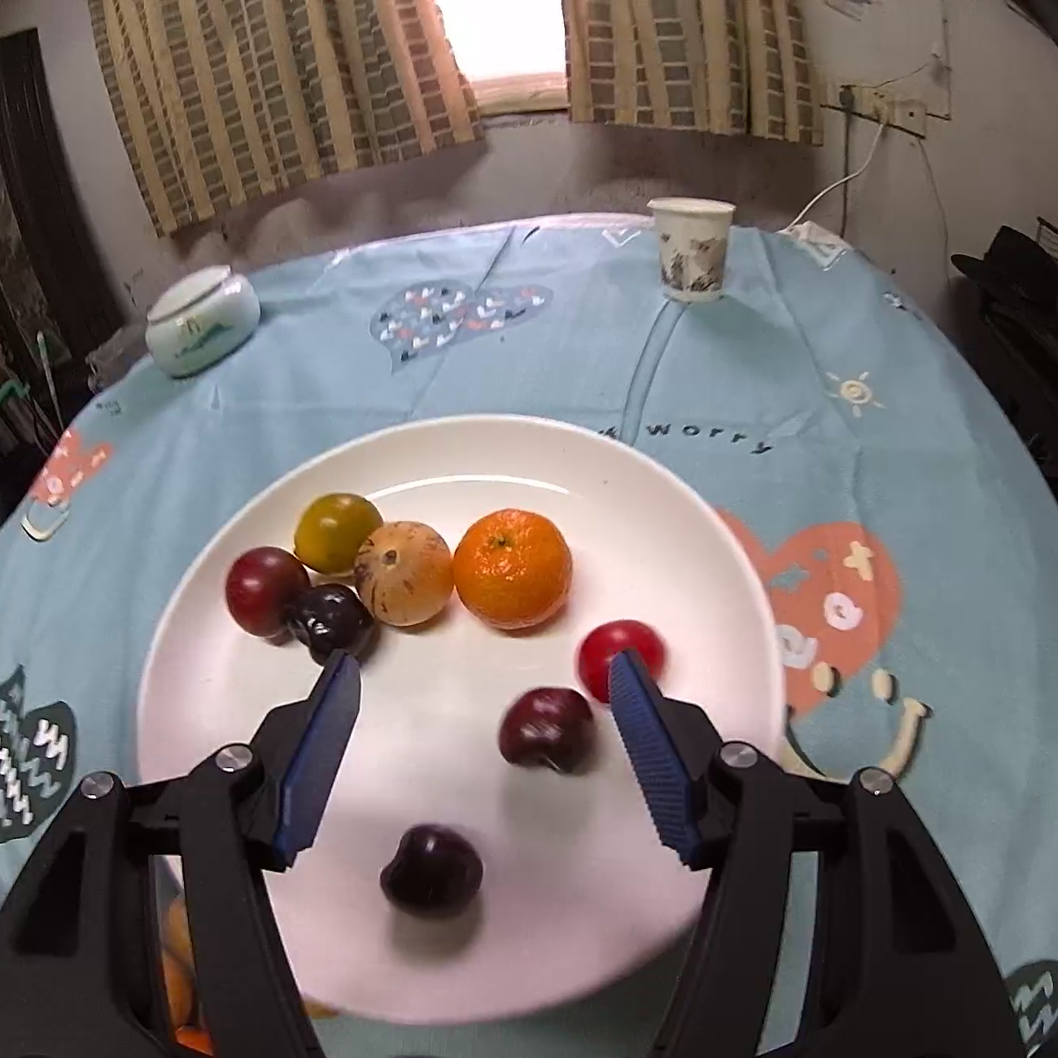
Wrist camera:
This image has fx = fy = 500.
### how wide would u say the orange at (514, 560) is
In m, please.
0.044

### distance from camera to the paper cup at (690, 225), in m?
0.312

### how far apart the dark fruit at (433, 876) and the paper cup at (690, 225)
In m, please.
0.426

### quick check: the plate at (582, 894) or the orange at (514, 560) closer to cam?
plate

